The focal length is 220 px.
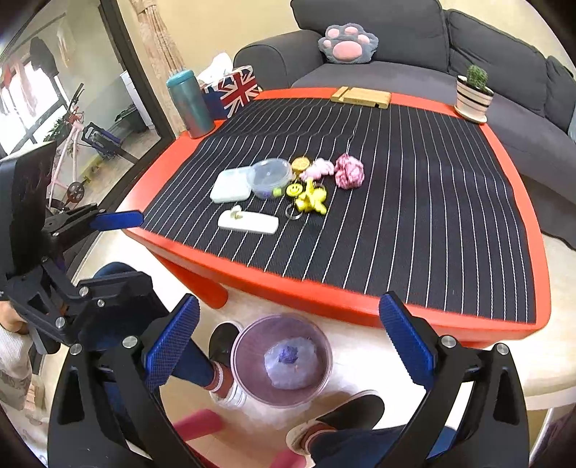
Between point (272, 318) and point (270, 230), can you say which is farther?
point (272, 318)

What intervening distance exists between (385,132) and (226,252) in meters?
0.316

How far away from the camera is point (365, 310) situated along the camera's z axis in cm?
17.8

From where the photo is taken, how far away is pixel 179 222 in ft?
0.948

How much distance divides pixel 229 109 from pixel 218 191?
0.991 feet

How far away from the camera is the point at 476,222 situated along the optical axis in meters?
0.197

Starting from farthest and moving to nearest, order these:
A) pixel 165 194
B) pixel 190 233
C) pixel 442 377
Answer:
pixel 165 194, pixel 190 233, pixel 442 377

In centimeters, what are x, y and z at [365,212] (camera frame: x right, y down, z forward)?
(8.6, -2.4, 23.8)

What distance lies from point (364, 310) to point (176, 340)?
0.153 metres

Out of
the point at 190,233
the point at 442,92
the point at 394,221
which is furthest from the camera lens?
the point at 442,92

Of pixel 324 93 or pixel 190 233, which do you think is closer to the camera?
pixel 190 233

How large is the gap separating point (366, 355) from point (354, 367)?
49 mm

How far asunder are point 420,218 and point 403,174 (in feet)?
0.245

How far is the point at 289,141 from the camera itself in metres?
0.341

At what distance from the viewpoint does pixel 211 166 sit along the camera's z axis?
1.162 feet

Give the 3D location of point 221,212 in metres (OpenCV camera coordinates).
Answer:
(-0.086, -0.029, 0.282)

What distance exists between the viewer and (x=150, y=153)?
1.343 meters

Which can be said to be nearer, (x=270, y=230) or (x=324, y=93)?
(x=270, y=230)

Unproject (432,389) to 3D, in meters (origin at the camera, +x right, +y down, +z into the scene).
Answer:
(0.044, 0.048, 0.045)

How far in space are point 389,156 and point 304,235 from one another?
0.180 m

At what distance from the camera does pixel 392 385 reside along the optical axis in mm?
468

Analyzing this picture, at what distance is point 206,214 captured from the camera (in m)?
0.286

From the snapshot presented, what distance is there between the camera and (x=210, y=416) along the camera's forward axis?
0.470 metres
